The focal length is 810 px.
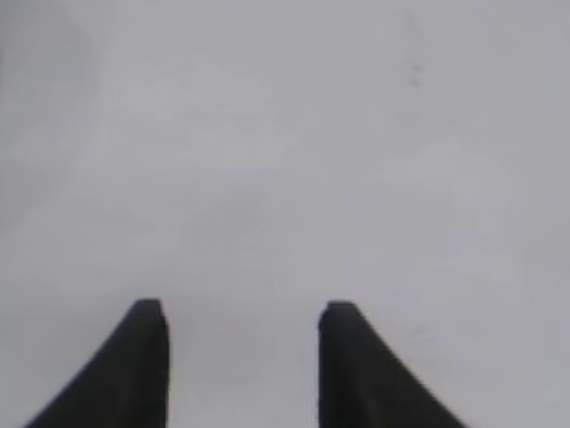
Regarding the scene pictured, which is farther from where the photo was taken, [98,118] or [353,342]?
[98,118]

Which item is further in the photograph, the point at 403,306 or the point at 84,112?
the point at 84,112

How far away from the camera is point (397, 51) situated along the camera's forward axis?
449mm

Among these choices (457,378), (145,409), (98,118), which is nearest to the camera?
(145,409)

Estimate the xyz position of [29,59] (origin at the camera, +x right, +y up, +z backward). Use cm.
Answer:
(-14.0, 8.5, -43.3)

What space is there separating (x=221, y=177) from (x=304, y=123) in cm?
5.5

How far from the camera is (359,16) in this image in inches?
18.20

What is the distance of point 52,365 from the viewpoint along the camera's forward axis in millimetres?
343

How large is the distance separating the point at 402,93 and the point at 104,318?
0.196 meters

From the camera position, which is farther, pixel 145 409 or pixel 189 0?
pixel 189 0

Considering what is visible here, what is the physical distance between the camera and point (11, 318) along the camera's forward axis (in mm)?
353

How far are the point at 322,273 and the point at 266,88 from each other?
4.46 inches

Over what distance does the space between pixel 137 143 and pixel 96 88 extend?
0.044 metres

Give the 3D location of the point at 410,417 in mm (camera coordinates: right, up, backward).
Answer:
(13, -22, -90)

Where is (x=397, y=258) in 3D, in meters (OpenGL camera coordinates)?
(0.052, -0.020, -0.379)

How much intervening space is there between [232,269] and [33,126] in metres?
0.132

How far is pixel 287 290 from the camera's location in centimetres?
36.7

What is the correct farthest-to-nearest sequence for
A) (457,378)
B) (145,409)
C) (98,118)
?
(98,118), (457,378), (145,409)

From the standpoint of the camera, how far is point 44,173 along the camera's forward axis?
0.394 metres

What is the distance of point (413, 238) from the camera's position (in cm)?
38.5

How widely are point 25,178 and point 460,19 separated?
258 mm

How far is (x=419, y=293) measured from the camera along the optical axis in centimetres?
37.0

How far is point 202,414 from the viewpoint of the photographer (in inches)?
13.22
